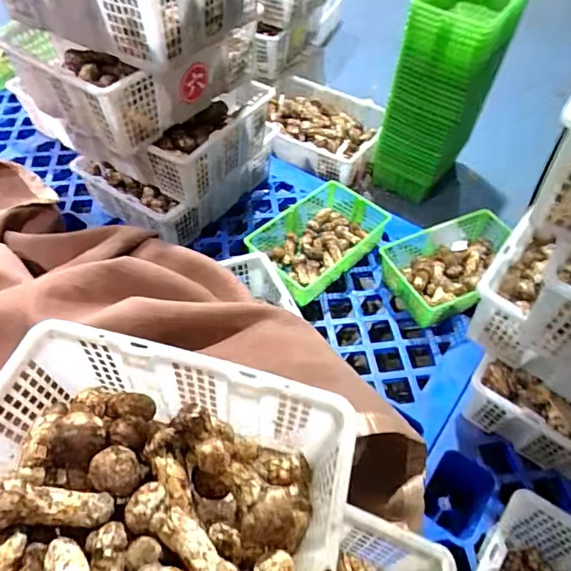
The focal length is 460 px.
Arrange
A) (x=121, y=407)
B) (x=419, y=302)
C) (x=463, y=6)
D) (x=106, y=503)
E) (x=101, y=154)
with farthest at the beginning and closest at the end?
(x=463, y=6)
(x=101, y=154)
(x=419, y=302)
(x=121, y=407)
(x=106, y=503)

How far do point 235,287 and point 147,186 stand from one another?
1.397 ft

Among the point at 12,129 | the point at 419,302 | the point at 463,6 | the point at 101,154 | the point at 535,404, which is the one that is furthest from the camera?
the point at 12,129

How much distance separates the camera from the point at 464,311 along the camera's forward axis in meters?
1.08

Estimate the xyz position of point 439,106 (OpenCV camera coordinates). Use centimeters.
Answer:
(43.7, -50.7, 130.9)

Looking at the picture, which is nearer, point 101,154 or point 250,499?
point 250,499

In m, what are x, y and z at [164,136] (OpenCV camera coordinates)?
(-0.269, -0.331, 1.023)

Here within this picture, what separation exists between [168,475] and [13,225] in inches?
32.23

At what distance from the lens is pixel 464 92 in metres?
1.26

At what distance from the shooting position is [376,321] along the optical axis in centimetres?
111.5

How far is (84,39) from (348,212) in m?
0.73

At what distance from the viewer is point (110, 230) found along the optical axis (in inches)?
39.84

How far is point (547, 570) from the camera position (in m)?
0.75

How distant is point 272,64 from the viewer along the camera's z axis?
1.73 metres

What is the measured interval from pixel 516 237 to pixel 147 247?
0.69m

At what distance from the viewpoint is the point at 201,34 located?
35.40 inches

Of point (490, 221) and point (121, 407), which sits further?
point (490, 221)

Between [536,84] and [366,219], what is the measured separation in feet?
2.45

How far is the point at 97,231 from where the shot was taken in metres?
1.01

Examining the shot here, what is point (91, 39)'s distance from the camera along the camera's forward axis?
856mm

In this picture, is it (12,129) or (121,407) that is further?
(12,129)

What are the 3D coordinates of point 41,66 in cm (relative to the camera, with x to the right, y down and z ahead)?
(-45.1, -40.6, 85.4)

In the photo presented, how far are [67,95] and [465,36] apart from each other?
0.95 metres
